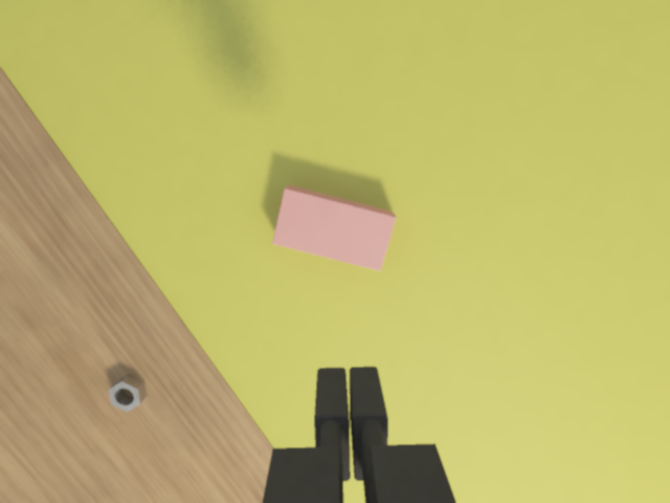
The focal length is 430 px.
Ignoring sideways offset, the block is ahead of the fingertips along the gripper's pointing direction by 10.0 cm.
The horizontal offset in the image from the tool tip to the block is 0.5 cm left.
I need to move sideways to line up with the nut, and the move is 14.5 cm left.
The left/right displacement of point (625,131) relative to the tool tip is 16.0 cm right.
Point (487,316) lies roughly 15.0 cm from the fingertips.
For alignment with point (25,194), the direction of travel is left.
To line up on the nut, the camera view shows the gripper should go down.
